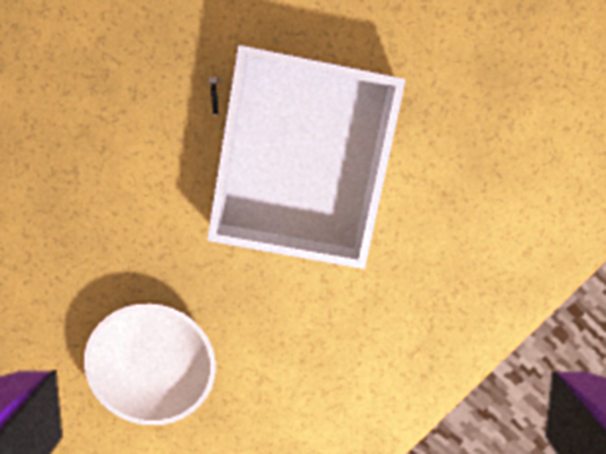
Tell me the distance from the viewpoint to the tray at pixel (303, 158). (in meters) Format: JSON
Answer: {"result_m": 0.445}
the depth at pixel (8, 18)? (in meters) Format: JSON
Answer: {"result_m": 0.429}
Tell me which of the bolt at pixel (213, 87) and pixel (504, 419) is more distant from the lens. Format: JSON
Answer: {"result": "pixel (504, 419)"}
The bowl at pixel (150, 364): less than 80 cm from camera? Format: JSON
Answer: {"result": true}
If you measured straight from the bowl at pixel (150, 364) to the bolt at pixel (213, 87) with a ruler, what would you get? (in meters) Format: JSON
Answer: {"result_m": 0.188}
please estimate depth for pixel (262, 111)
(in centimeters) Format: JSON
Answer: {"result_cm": 43.9}
